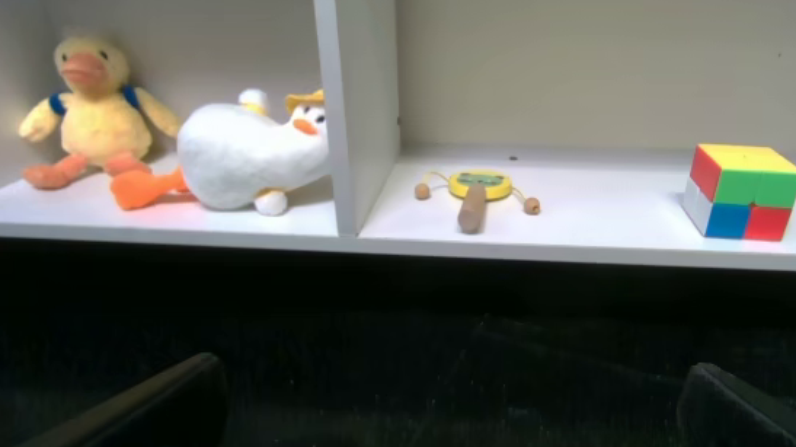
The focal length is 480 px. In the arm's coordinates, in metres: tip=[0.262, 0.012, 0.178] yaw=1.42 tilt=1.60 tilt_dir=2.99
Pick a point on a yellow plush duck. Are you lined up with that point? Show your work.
Yellow plush duck: pixel (99, 111)
Spot straight below the gripper: below the picture
Gap right in the picture ~ -0.303 m
Gap up in the picture ~ 0.310 m
Picture right, in the arm's axes = (cos(yaw), sin(yaw)) = (cos(1.42), sin(1.42)) = (0.150, 0.989)
Picture up, in the arm's axes = (-sin(yaw), cos(yaw)) = (-0.989, 0.150)
Move = gap right * picture right + gap up * picture up = -0.303 * (0.150, 0.989) + 0.310 * (-0.989, 0.150) = (-0.352, -0.253) m
Target = tip + move = (0.262, 0.012) + (-0.352, -0.253) = (-0.090, -0.241) m
Distance to move = sqrt((-0.352)**2 + (-0.253)**2) = 0.433 m
Lined up (within 0.02 m)? 0.433 >= 0.02, so no
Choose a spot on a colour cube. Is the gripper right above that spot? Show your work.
Colour cube: pixel (742, 185)
Spot straight below the gripper: below the picture
Gap right in the picture ~ 0.175 m
Gap up in the picture ~ 0.204 m
Picture right, in the arm's axes = (cos(yaw), sin(yaw)) = (cos(1.42), sin(1.42)) = (0.150, 0.989)
Picture up, in the arm's axes = (-sin(yaw), cos(yaw)) = (-0.989, 0.150)
Move = gap right * picture right + gap up * picture up = 0.175 * (0.150, 0.989) + 0.204 * (-0.989, 0.150) = (-0.176, 0.204) m
Target = tip + move = (0.262, 0.012) + (-0.176, 0.204) = (0.086, 0.216) m
Distance to move = sqrt((-0.176)**2 + 0.204**2) = 0.269 m
Lined up (within 0.02 m)? 0.269 >= 0.02, so no
